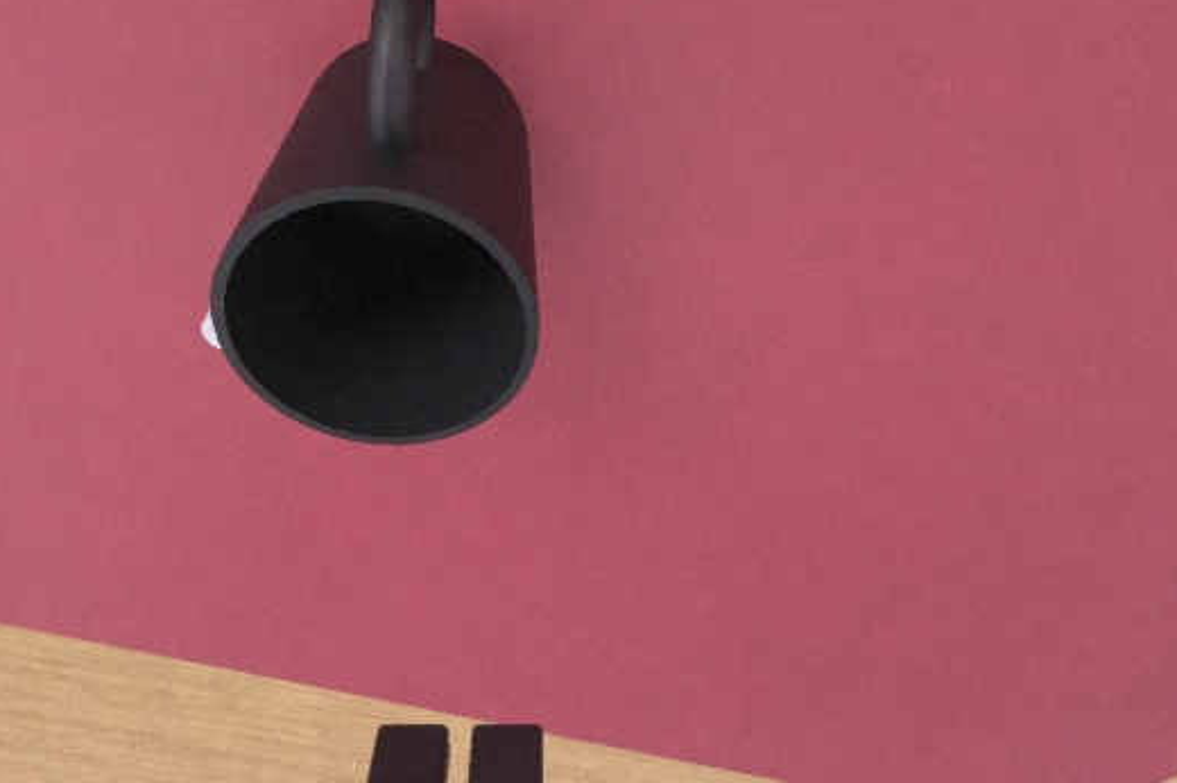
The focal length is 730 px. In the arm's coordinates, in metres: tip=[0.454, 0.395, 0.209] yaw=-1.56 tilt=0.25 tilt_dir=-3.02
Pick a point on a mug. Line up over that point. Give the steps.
Mug: at (383, 274)
Going straight down, the gripper lands at: (485, 169)
Error right in the image ≈ -0.035 m
Error up in the image ≈ -0.028 m
Image right, in the arm's axes = (cos(yaw), sin(yaw)) = (cos(-1.56), sin(-1.56)) = (0.011, -1.000)
Image up, in the arm's axes = (-sin(yaw), cos(yaw)) = (1.000, 0.011)
Move = error right · image right + error up · image up = -0.035 · (0.011, -1.000) + (-0.028) · (1.000, 0.011) = (-0.028, 0.035) m
Target = tip + move = (0.454, 0.395) + (-0.028, 0.035) = (0.426, 0.430) m
Length of the move = √((-0.028)² + 0.035²) = 0.045 m
Lined up before moving (within 0.02 m)? 0.045 ≥ 0.02, so no
